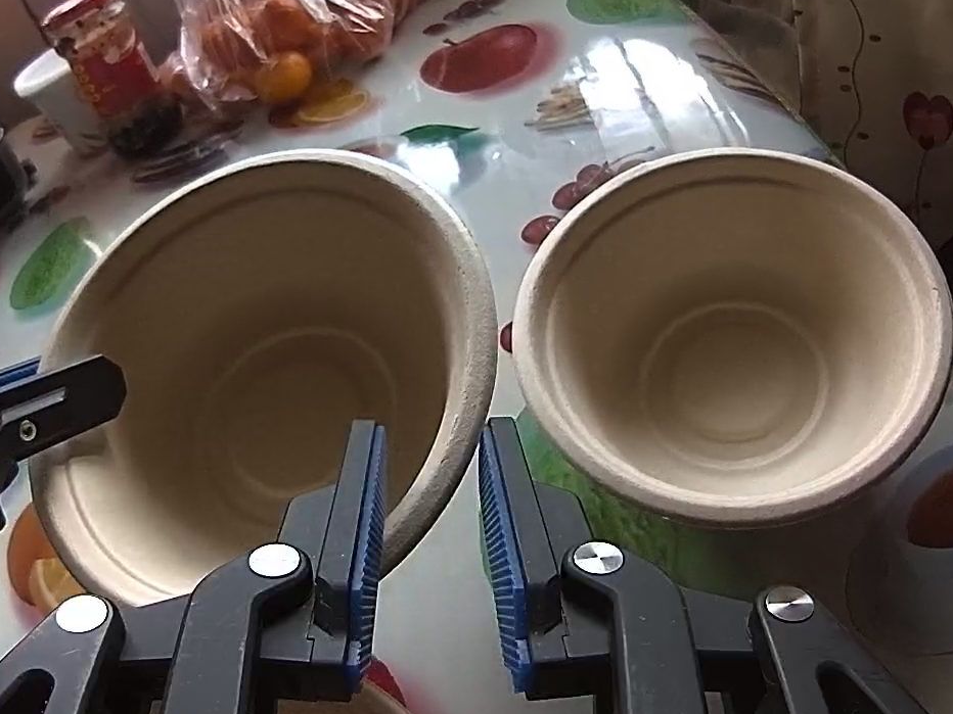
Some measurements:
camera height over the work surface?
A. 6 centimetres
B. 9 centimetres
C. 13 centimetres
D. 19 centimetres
D

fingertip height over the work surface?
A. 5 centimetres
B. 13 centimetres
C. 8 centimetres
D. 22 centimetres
C

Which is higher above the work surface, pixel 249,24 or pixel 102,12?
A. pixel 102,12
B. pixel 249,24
A

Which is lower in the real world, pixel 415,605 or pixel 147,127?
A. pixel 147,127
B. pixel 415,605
B

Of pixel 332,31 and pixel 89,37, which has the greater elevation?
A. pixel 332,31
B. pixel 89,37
B

